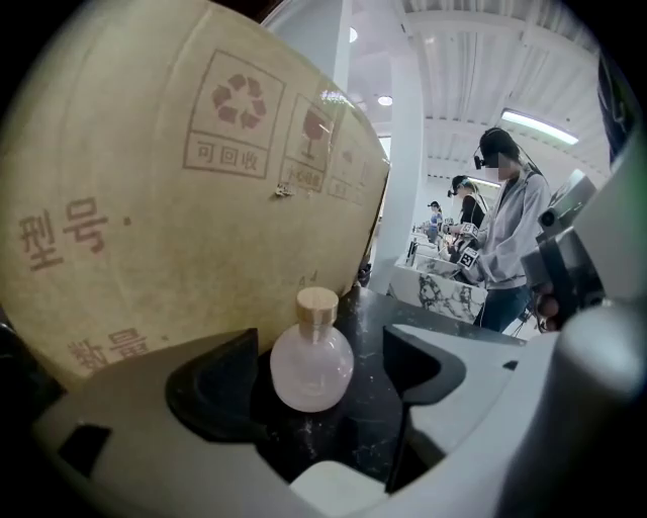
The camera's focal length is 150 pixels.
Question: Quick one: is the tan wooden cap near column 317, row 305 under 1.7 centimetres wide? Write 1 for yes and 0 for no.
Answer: 0

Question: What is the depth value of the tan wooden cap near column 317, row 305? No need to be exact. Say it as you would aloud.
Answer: Ten centimetres

